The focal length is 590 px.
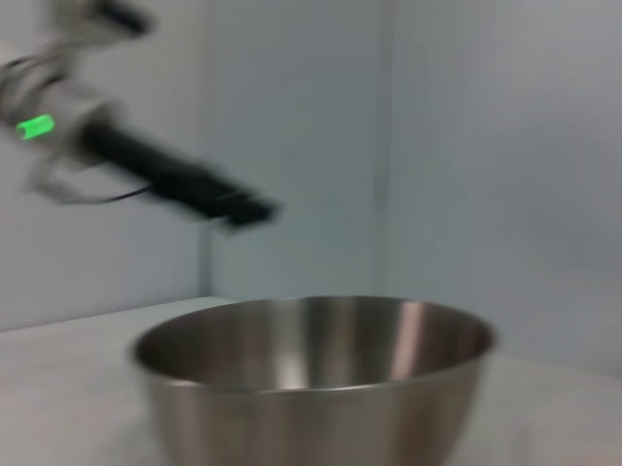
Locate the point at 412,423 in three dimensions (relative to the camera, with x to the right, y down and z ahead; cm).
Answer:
(4.6, 9.3, 28.9)

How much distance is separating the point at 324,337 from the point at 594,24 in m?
0.369

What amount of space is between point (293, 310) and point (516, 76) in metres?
0.328

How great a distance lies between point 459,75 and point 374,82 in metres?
0.120

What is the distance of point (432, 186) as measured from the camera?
0.679 m

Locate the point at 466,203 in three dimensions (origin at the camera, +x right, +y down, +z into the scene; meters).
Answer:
(0.164, -0.034, 0.648)

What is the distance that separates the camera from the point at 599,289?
1.806ft

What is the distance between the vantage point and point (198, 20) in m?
0.970

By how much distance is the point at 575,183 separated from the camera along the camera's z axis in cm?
55.9

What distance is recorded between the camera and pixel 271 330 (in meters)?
0.481

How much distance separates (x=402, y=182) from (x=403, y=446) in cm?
45.5

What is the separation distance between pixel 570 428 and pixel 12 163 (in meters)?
0.753

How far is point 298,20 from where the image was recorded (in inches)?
31.02

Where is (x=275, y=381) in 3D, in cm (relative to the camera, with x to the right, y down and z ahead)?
(-3.4, 11.7, 47.0)

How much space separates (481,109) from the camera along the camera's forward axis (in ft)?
2.051

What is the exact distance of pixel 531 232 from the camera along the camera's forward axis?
1.951ft

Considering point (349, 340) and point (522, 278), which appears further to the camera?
point (522, 278)

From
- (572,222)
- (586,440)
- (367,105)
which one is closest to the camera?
(586,440)

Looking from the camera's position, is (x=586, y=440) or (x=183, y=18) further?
(x=183, y=18)

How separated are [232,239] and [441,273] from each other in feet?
1.330

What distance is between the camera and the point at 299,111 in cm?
82.0

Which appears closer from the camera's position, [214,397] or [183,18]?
[214,397]

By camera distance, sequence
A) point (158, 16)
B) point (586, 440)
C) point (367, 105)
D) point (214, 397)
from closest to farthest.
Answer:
point (214, 397) < point (586, 440) < point (367, 105) < point (158, 16)
